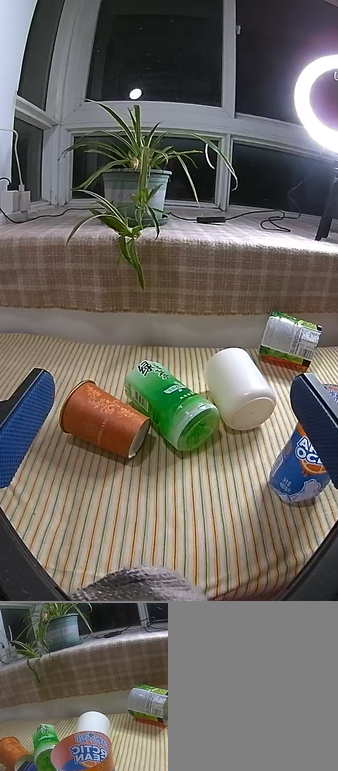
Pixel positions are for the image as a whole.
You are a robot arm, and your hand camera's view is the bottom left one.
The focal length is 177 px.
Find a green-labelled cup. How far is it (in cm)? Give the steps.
Pixel: (150, 703)
Opposite edges: (148, 718), (154, 688)
Apparent size = √((154 − 148)² + (718 − 688)²) = 31 px
Real size ≈ 6.9 cm
Depth = focal length × real size / apparent size = 177 × 6.9 / 31 = 39.4 cm
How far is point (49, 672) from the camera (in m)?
0.482
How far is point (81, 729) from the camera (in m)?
0.320
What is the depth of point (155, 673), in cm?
44.3
